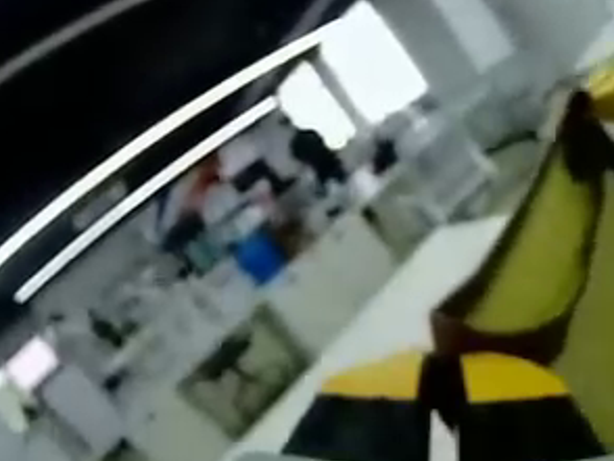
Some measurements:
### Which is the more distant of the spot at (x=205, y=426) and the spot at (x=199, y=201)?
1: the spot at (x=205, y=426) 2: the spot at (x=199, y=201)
2

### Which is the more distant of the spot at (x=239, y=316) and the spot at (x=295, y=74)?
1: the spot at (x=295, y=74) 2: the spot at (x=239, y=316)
1

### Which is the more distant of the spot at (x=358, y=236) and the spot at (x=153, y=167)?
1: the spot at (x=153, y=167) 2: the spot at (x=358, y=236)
1

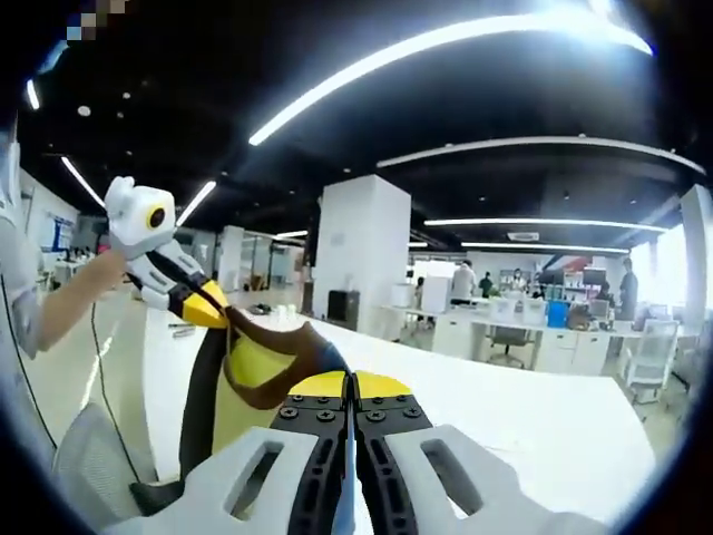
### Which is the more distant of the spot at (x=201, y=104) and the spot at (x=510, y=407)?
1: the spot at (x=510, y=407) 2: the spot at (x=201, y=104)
2

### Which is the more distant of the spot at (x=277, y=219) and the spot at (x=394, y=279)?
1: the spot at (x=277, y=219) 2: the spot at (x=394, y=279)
1

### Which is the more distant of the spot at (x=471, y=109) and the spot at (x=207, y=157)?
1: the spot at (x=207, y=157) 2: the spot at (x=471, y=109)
1

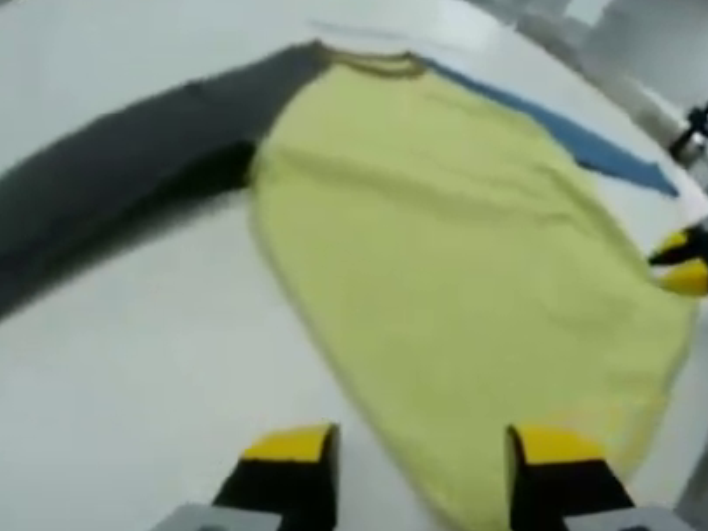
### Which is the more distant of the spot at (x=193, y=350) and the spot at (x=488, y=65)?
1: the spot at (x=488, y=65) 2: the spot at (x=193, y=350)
1

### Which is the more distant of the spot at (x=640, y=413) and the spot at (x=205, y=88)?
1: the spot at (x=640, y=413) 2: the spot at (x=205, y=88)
2

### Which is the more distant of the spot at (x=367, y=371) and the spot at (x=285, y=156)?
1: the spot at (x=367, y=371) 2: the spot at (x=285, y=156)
2

